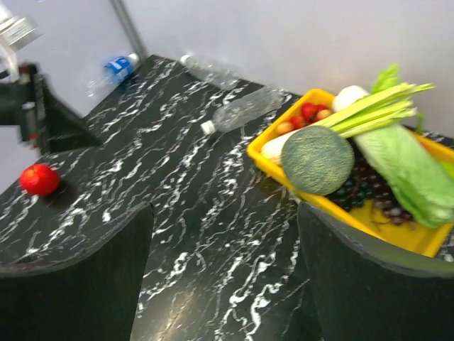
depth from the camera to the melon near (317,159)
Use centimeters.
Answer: 42.9 centimeters
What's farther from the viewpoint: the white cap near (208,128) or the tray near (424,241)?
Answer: The white cap
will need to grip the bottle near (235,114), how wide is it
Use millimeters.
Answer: 59 millimeters
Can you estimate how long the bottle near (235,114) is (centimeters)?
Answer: 23.4 centimeters
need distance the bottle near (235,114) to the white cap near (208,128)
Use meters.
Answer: 0.074 meters
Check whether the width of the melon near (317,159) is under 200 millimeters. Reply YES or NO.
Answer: YES
